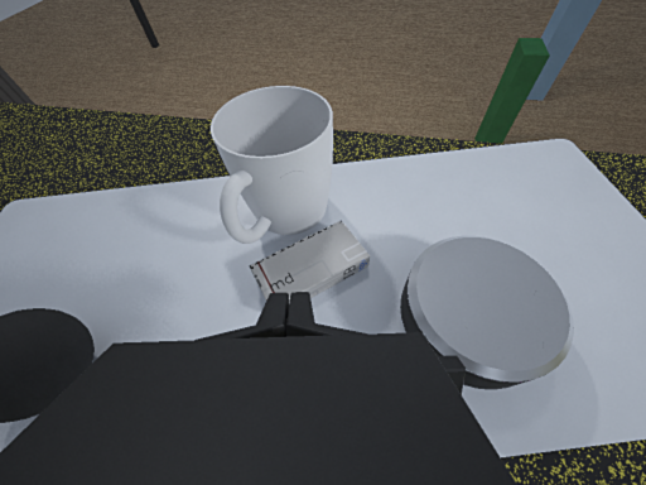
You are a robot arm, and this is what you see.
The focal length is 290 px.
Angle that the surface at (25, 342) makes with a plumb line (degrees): 52 degrees
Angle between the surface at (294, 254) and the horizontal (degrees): 0 degrees
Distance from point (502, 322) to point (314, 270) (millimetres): 110mm
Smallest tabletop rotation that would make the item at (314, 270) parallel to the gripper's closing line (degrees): 27 degrees
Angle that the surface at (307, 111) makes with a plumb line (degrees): 1 degree
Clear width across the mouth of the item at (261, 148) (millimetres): 73mm
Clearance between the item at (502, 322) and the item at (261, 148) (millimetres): 78mm
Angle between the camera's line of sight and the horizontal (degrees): 56 degrees
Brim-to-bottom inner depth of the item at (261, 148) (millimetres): 79mm
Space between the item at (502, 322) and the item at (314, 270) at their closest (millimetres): 28mm
